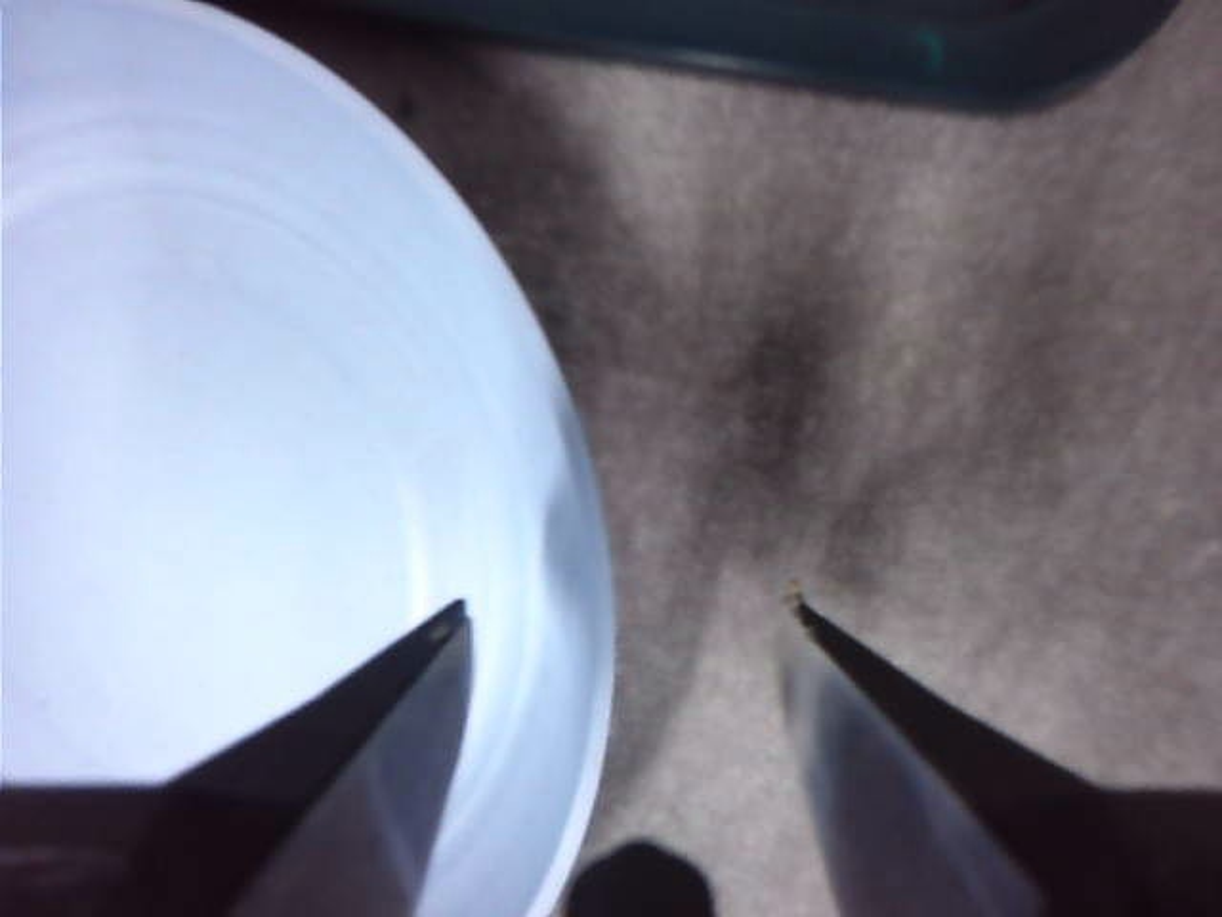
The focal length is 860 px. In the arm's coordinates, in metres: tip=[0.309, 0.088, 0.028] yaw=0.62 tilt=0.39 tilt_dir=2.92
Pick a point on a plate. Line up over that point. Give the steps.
Plate: pixel (294, 434)
Where the gripper would land: (625, 622)
Offset right in the image: about -0.063 m
Offset up in the image: about 0.027 m
Image right, in the arm's axes = (cos(yaw), sin(yaw)) = (cos(0.62), sin(0.62)) = (0.814, 0.581)
Image up, in the arm's axes = (-sin(yaw), cos(yaw)) = (-0.581, 0.814)
Move = offset right * image right + offset up * image up = -0.063 * (0.814, 0.581) + 0.027 * (-0.581, 0.814) = (-0.067, -0.015) m
Target = tip + move = (0.309, 0.088) + (-0.067, -0.015) = (0.242, 0.073) m
Distance to move = sqrt((-0.067)^2 + (-0.015)^2) = 0.069 m
Already lined up (within 0.02 m)? 0.069 >= 0.02, so no
